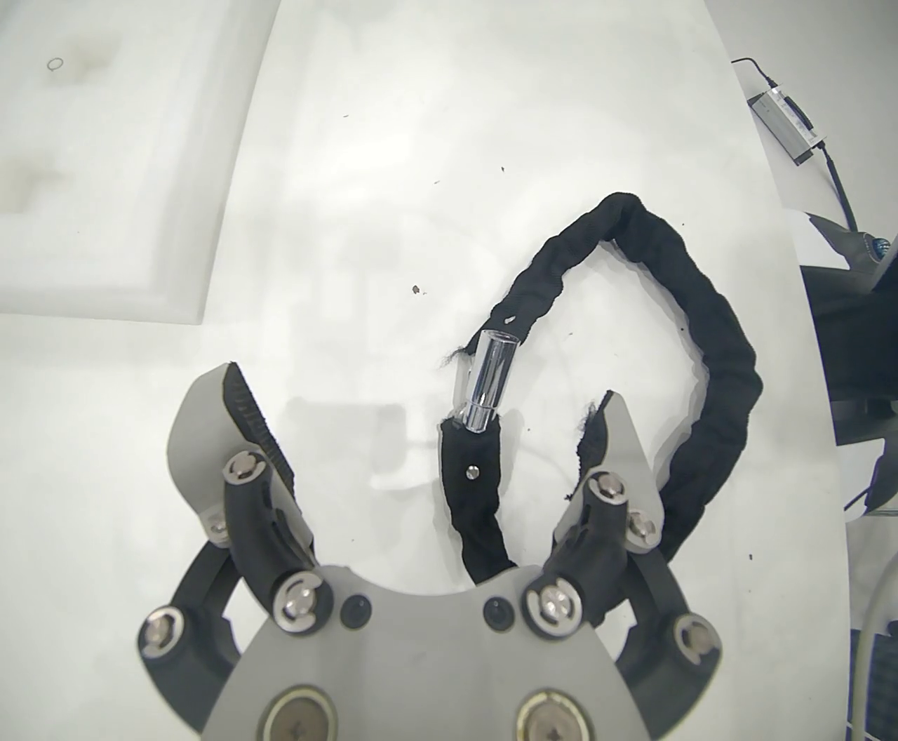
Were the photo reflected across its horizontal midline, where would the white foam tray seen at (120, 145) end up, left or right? left
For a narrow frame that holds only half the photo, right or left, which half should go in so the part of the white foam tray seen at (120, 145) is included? left
